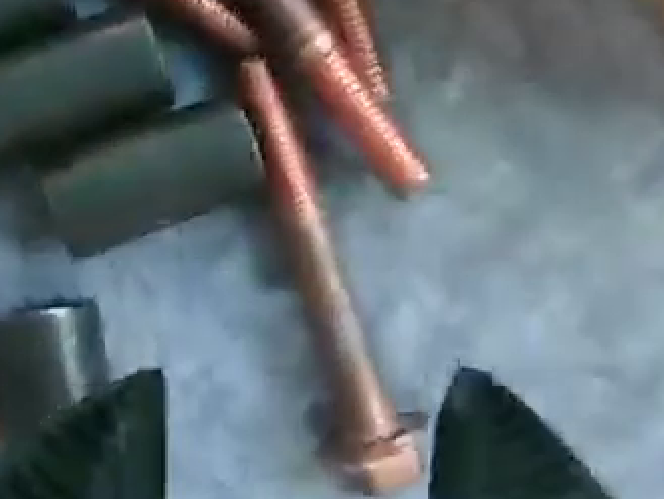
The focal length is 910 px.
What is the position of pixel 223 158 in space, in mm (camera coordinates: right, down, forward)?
(-17, -14, 143)

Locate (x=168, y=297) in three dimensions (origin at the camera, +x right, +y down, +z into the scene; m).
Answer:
(-0.028, 0.008, 0.156)

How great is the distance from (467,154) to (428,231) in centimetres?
1.5

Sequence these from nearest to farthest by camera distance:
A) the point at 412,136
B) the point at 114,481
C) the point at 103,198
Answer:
the point at 114,481
the point at 103,198
the point at 412,136

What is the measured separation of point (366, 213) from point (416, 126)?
0.059 feet

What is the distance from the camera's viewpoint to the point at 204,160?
0.467ft

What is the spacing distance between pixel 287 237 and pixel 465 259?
1.36 inches

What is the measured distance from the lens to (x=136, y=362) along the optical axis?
156 mm

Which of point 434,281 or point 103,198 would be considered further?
point 434,281

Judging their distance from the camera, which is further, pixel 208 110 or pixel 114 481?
pixel 208 110

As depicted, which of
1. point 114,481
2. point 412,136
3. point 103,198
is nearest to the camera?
point 114,481

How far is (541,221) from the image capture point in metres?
0.171

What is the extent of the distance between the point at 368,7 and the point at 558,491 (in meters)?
0.088

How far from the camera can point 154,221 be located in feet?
0.472

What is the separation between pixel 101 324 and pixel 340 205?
4.6cm

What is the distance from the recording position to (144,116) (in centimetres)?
14.3

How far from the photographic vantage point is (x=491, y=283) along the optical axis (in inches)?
6.69

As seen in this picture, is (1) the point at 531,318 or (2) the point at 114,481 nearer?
(2) the point at 114,481

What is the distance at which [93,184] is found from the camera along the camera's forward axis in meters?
0.138

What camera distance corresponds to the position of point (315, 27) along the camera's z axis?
14.6 centimetres

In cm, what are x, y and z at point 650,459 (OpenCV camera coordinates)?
(5.9, 3.9, 17.9)

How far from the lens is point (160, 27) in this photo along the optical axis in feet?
0.498

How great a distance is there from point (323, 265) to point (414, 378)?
3.0 centimetres
